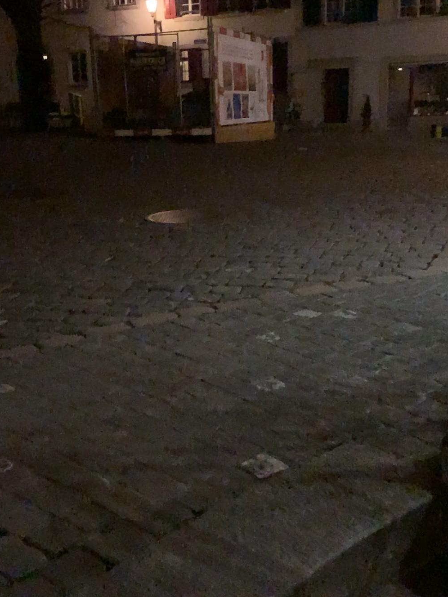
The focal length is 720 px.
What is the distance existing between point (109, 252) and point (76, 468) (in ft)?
9.21

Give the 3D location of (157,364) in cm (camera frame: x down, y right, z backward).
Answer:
(24, -24, -257)

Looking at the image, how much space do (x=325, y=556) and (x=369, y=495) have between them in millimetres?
268

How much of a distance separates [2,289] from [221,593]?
2.75 meters

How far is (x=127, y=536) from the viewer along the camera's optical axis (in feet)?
4.97

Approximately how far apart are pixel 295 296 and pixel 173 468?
1.68 metres

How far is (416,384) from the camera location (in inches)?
88.7

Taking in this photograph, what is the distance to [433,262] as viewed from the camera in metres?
3.80

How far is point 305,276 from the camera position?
146 inches

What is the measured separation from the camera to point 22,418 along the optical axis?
7.02 ft

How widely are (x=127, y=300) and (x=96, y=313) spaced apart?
0.77 feet

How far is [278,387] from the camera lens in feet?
7.59

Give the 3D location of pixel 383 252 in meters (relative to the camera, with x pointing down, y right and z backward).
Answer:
(-0.26, 0.91, -4.11)

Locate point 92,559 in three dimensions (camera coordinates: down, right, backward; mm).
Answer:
(530, -265, -1435)

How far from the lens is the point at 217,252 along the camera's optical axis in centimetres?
436

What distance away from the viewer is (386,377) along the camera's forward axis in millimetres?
2330

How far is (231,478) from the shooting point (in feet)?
5.77
